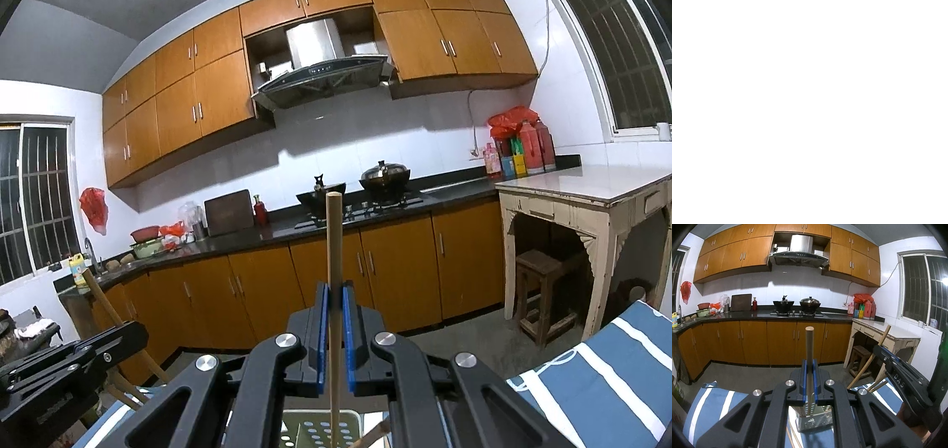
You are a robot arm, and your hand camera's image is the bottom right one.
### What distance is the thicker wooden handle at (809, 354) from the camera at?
approximately 105 millimeters

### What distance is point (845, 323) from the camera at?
approximately 1424 millimeters

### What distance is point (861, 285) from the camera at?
approximately 1855 millimeters

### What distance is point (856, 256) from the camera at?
approximately 1283 millimeters

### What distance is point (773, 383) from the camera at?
approximately 1162 millimeters

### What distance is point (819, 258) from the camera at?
approximately 1171 millimeters

